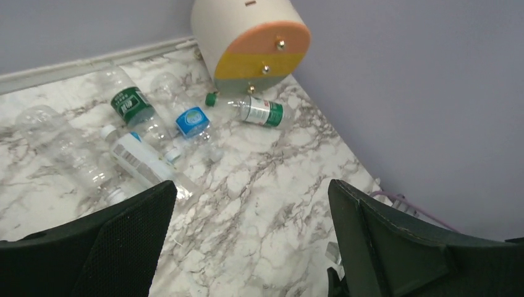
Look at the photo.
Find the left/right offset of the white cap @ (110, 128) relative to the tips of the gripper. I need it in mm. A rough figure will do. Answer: 277 left
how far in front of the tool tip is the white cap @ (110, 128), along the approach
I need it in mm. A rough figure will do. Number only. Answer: 271
